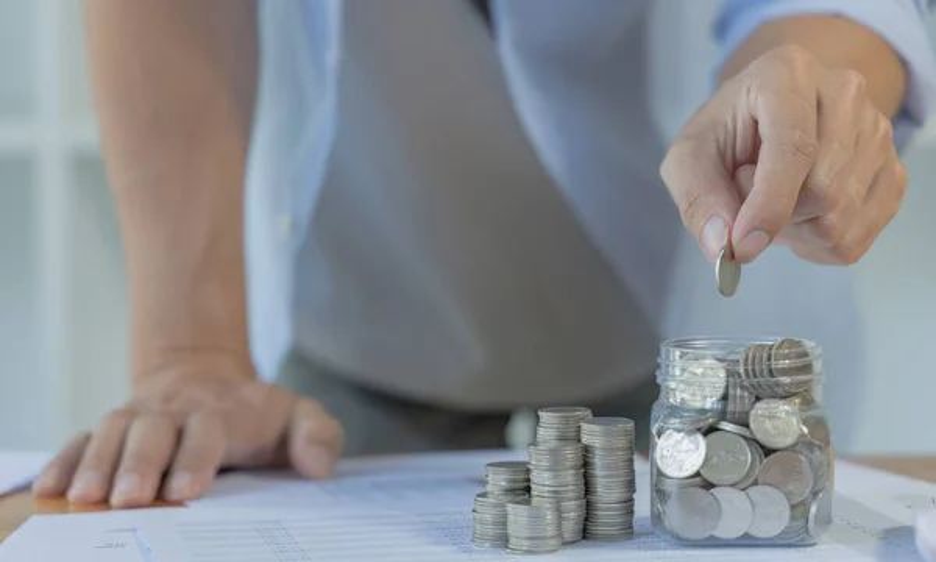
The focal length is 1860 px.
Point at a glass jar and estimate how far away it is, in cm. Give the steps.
Location: (740, 444)
Endpoints: (735, 339), (746, 545)
Size in the image = √((746 - 735)² + (545 - 339)²) = 206 px
True size ≈ 8.7 cm
Distance from the camera = focal length · true size / size in the image = 1860 · 8.7 / 206 = 78.6 cm
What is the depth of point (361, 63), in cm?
113.2
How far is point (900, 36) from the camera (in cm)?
95.9
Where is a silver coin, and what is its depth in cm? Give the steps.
Location: (691, 514)
Endpoints: (663, 511), (719, 515)
Size in the image = √((719 - 663)² + (515 - 511)²) = 56 px
True size ≈ 2.4 cm
Distance from the camera = focal length · true size / size in the image = 1860 · 2.4 / 56 = 79.7 cm
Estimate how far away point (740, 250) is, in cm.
81.0
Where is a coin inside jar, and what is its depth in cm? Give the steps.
Location: (788, 475)
Endpoints: (766, 459), (811, 490)
Size in the image = √((811 - 766)² + (490 - 459)²) = 55 px
True size ≈ 2.3 cm
Distance from the camera = focal length · true size / size in the image = 1860 · 2.3 / 55 = 77.8 cm
